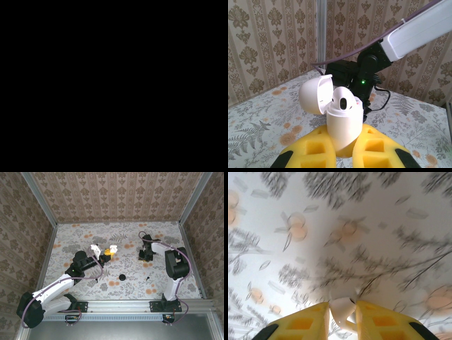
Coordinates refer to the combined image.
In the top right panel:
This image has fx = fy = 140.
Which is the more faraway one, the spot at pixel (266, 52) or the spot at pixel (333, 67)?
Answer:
the spot at pixel (266, 52)
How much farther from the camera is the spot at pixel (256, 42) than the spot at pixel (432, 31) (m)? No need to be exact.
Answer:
The spot at pixel (256, 42) is farther by 0.29 metres.
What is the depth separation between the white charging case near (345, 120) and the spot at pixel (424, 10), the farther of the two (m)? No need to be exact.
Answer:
The spot at pixel (424, 10) sits 0.18 metres further back.
